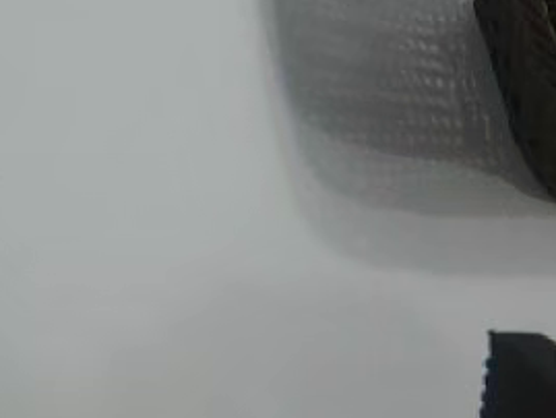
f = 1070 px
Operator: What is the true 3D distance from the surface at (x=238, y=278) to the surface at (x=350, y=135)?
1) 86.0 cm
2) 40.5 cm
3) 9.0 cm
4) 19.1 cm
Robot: 3
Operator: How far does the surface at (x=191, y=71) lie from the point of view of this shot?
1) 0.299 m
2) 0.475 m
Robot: 2
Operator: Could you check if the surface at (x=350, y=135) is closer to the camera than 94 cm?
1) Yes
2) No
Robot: 1
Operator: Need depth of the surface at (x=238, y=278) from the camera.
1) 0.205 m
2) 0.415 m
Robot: 2
